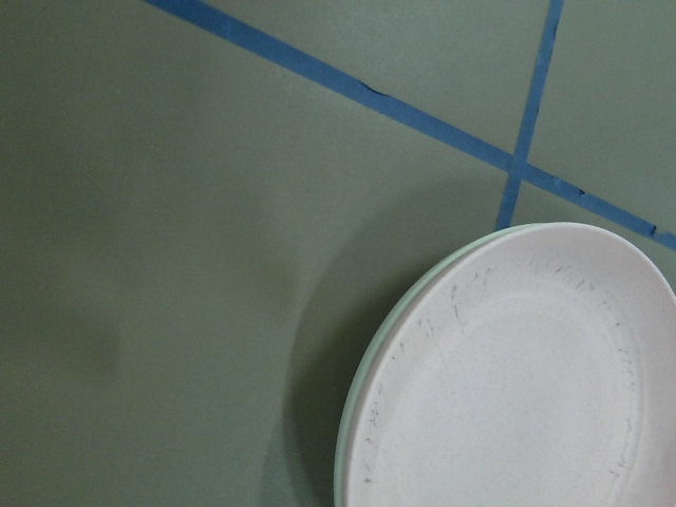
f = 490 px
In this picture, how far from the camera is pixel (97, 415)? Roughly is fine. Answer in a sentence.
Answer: The distance between the lens and pixel (97, 415) is 19 cm.
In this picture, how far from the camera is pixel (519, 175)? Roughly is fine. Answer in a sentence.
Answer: The distance between the lens and pixel (519, 175) is 27 cm.
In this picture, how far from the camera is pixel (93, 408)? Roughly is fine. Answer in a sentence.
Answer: The distance between the lens and pixel (93, 408) is 19 cm.
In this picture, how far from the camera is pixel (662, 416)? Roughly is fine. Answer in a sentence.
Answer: The distance between the lens and pixel (662, 416) is 29 cm.
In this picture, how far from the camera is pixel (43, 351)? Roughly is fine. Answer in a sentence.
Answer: The distance between the lens and pixel (43, 351) is 18 cm.
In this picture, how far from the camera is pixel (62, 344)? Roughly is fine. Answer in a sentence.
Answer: The distance between the lens and pixel (62, 344) is 18 cm.
